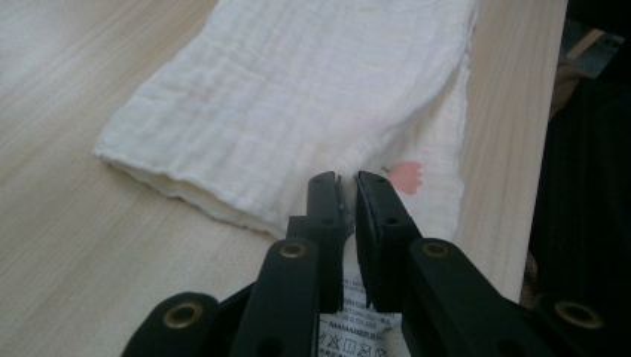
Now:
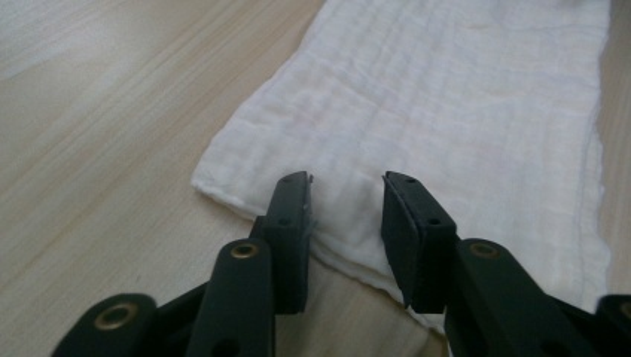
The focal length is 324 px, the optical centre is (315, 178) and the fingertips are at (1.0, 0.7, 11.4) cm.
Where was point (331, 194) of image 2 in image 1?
[216, 154]
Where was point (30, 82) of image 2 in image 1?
out of view
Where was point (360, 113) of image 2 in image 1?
[249, 87]
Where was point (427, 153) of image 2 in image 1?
[310, 118]
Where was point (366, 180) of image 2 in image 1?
[251, 141]
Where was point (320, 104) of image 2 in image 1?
[212, 80]
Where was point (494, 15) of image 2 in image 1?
[381, 1]
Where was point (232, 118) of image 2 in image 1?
[133, 96]
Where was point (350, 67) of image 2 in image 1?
[241, 47]
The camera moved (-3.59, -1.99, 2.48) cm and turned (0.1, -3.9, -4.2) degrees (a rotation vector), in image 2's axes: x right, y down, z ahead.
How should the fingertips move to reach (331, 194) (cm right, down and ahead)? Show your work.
Match in image 1: (216, 154)
Lens distortion: small
Corrected for the turn = (216, 154) rotated by (-0.1, 3.9, 4.2) degrees = (242, 149)
Shift in x = 242 - 331 = -89 px
Pixels from centre = 242 - 315 = -73 px
Depth = (focal length * move right - pixels from centre * move ahead) / shift = (324 * (-3.59) - (-73) * 2.48) / (-89) = (-1163.16 - (-181.04)) / (-89) = -982.12 / (-89) = 11.0 cm
Right of the camera = (x - centre x) * depth / focal length = (331 - 315) * 11.0 / 324 = 0.5 cm
Down from the camera = (y - centre y) * depth / focal length = (194 - 178) * 11.0 / 324 = 0.5 cm
From the fingertips = (right, down, depth) - fingertips = (0.5, 0.5, 11.0) - (1.0, 0.7, 11.4) = (-0.5, -0.2, -0.4) cm
If I closed now, would that point be between the fingertips? yes
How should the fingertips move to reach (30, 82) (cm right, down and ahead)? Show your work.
Match in image 1: out of view, so can't triangulate
Depth by eye: about 13.3 cm
Right of the camera = (x - centre x) * depth / focal length = (30 - 315) * 13.3 / 324 = -11.7 cm
Down from the camera = (y - centre y) * depth / focal length = (82 - 178) * 13.3 / 324 = -3.9 cm
From the fingertips = (right, down, depth) - fingertips = (-11.7, -3.9, 13.3) - (1.0, 0.7, 11.4) = (-12.7, -4.6, 1.9) cm
If I closed now, would that point be between the fingertips? no
